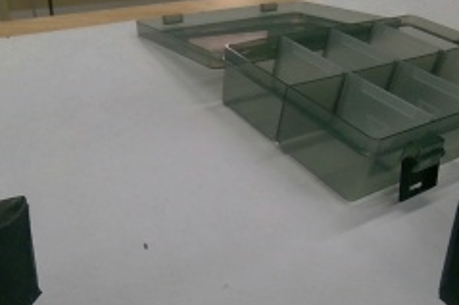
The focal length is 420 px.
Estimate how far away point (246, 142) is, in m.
0.263
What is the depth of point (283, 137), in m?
0.252
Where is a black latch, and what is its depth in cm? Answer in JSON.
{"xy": [423, 152], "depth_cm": 21.0}
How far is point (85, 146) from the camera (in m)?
0.251
